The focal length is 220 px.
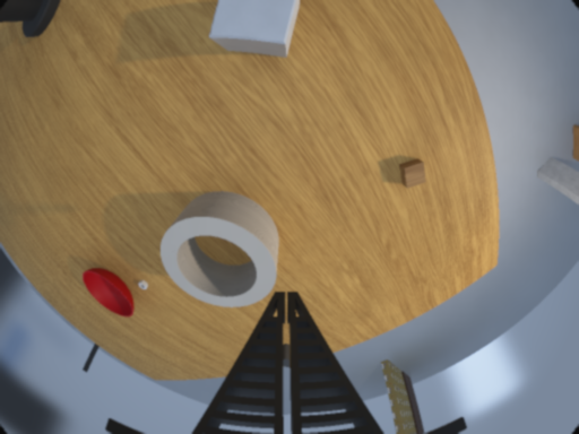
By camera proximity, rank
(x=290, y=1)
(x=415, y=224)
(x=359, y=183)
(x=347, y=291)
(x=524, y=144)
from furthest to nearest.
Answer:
(x=524, y=144) → (x=347, y=291) → (x=415, y=224) → (x=359, y=183) → (x=290, y=1)

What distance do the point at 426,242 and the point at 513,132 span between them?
130.8 centimetres

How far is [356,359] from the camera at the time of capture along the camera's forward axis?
183.7 centimetres

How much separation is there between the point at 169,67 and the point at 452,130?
269 millimetres

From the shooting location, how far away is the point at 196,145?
178 millimetres

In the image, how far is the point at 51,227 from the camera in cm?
22.7

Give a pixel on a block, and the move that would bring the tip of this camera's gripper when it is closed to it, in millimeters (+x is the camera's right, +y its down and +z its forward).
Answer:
(412, 173), offset (114, -82, 64)

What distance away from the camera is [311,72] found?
0.488 feet

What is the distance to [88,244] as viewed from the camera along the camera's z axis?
24.1 centimetres

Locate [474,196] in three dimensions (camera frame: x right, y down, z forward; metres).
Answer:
(0.221, -0.025, 0.200)

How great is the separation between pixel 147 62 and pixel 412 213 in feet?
0.987

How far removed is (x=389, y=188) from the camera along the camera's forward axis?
0.198 m

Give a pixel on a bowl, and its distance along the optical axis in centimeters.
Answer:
(109, 291), 28.3 centimeters

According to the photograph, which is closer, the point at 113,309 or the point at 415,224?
the point at 415,224

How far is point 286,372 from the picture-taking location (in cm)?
197.2

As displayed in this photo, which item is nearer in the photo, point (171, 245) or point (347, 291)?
point (171, 245)

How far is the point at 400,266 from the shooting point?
0.822 ft

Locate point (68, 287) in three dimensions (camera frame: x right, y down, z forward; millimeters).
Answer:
(-516, 165, 312)

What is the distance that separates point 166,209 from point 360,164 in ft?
0.652
